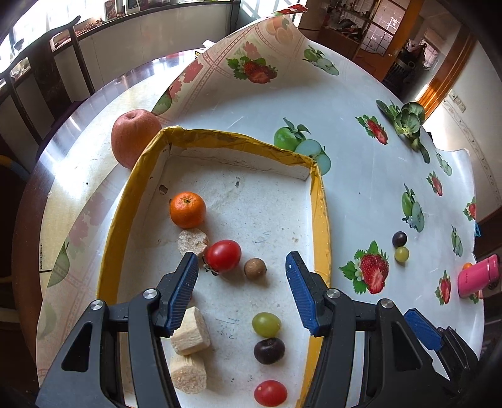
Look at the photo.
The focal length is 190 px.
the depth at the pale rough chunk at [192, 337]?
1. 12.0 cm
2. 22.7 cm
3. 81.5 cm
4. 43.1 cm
1.
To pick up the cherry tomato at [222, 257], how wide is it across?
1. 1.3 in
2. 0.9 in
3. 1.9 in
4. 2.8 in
1.
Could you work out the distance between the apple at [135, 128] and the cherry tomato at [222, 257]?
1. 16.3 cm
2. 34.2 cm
1.
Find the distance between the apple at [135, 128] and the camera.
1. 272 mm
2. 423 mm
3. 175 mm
3.
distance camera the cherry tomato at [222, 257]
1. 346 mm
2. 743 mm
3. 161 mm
3.
